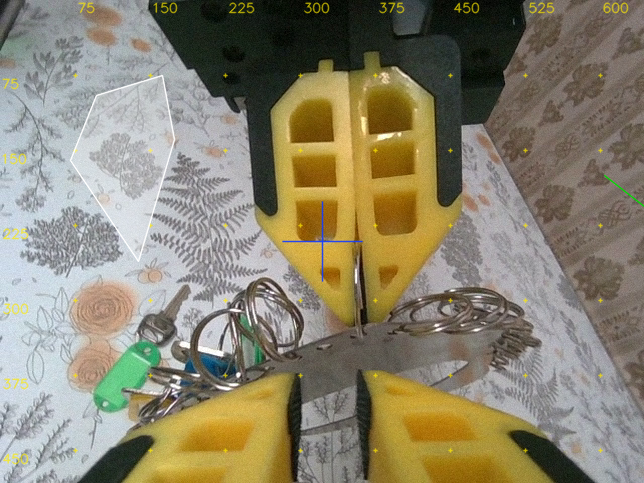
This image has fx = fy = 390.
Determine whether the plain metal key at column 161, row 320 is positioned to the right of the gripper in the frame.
no

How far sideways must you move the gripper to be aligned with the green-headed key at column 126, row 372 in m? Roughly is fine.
0.13 m left

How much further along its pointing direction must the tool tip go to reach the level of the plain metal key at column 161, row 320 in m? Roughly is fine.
0.17 m

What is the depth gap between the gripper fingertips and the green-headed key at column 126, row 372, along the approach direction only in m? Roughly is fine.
0.13 m

